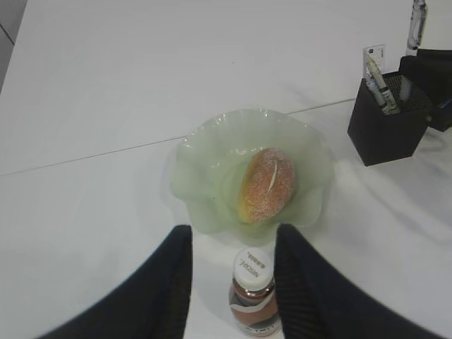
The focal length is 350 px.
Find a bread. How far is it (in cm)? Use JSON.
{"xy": [267, 187], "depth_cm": 43.8}
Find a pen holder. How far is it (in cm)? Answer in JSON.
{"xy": [383, 138], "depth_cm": 46.1}
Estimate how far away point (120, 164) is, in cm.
56.5
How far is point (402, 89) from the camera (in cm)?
47.9
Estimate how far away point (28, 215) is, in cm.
52.6
